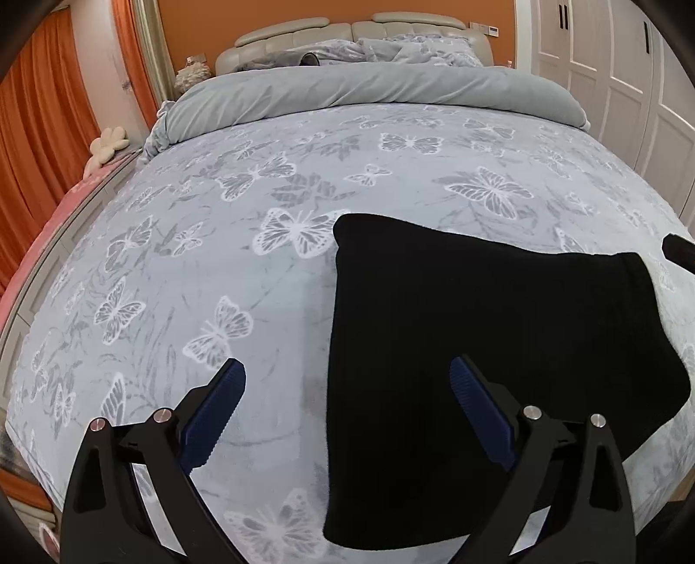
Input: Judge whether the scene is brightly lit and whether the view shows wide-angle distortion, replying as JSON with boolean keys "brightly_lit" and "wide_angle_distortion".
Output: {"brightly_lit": true, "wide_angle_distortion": true}
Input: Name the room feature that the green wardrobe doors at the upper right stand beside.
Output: The wardrobe doors are white, beside an orange wall.
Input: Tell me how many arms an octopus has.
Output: An octopus has eight arms.
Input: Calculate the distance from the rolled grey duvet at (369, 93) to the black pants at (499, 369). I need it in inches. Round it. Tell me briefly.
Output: About 33 inches, straight-line.
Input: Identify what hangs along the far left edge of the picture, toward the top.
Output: A curtain
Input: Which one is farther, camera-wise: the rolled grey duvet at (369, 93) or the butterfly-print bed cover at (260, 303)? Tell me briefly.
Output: The rolled grey duvet.
